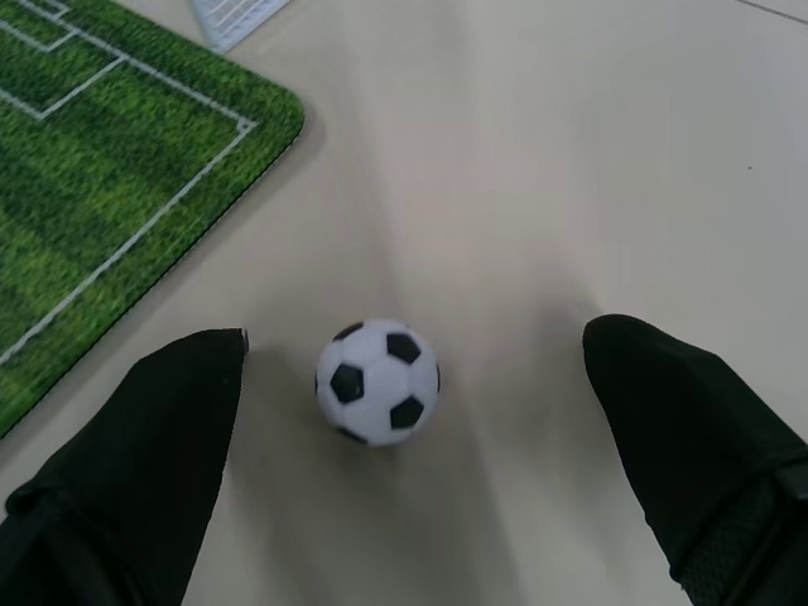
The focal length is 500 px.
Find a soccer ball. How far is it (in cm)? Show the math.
Position in the image: (375, 383)
Edge pixels: (327, 344), (428, 419)
Apparent size = √((428 - 327)² + (419 - 344)²) = 126 px
True size ≈ 2.4 cm
Distance from the camera = focal length · true size / apparent size = 500 · 2.4 / 126 = 9.5 cm
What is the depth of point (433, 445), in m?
0.10
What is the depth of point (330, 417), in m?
0.09
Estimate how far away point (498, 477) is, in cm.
9.6
